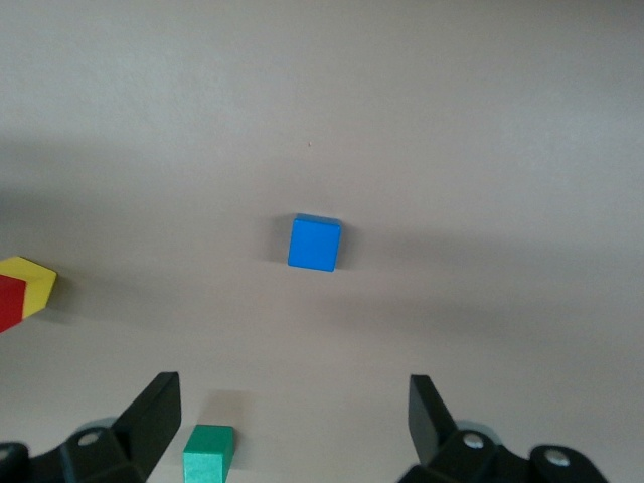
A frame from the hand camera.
If you want to line up with the green cube, is it a left or a right move?
Left
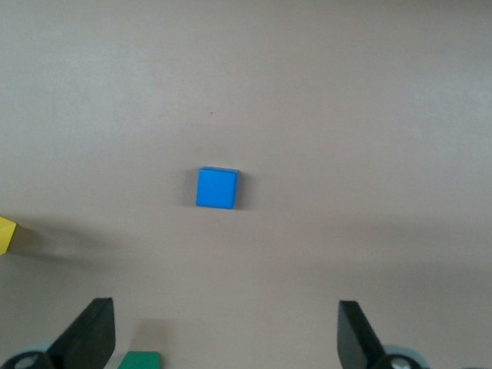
If you want to line up with the blue block at pixel [216, 189], is it a left or a right move?
Left
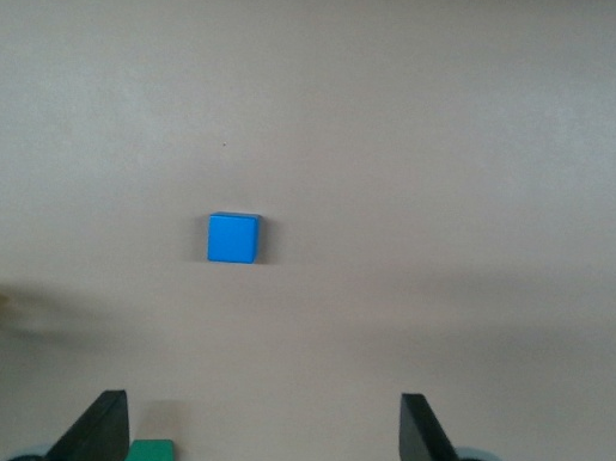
If you want to line up with the blue block at pixel [233, 232], is it a left or a right move?
Left
